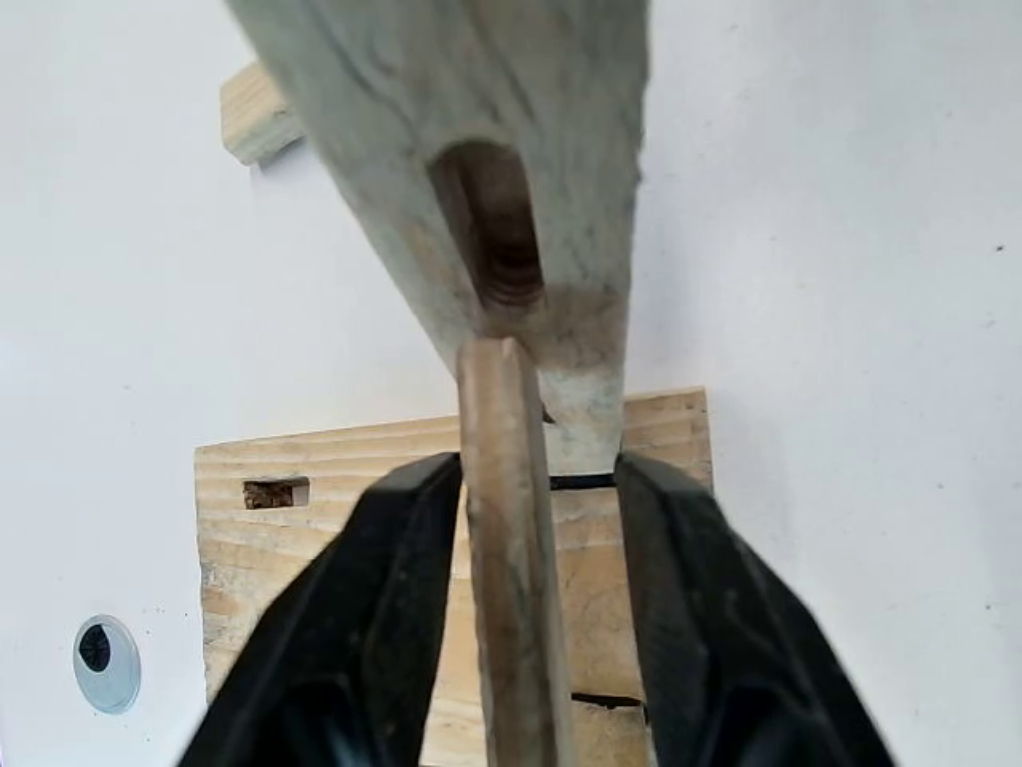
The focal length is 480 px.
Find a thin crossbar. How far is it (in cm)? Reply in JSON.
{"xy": [507, 432], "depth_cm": 7.7}
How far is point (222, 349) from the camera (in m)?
0.26
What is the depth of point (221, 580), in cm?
19.0
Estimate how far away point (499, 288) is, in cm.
7.3
